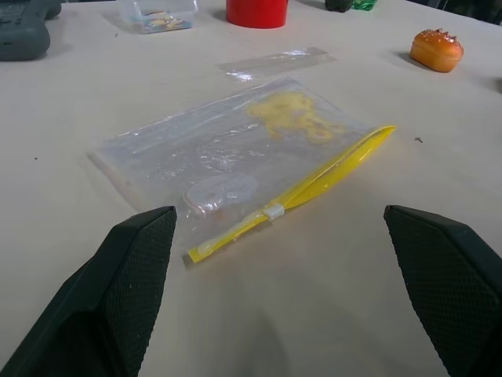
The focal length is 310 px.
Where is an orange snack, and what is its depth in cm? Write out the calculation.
Pixel: (438, 50)
Edges: (415, 37), (458, 61)
Span in pixels = sqrt((458 - 415)^2 + (61 - 37)^2) = 49 px
Physical span: about 6.7 cm
Depth = focal length * physical span / span in pixels = 310 * 6.7 / 49 = 42.4 cm
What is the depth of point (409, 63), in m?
0.445
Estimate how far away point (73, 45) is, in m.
0.406
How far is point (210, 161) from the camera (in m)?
0.232
